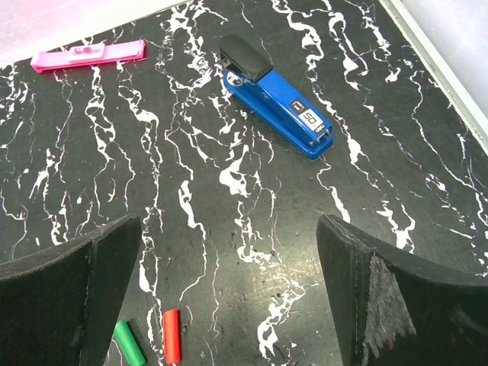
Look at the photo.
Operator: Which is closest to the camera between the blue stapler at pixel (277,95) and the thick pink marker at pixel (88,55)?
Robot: blue stapler
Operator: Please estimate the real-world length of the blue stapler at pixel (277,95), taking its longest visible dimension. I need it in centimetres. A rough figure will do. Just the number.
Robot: 15
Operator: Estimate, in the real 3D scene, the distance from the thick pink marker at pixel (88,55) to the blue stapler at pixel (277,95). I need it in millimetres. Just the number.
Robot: 281
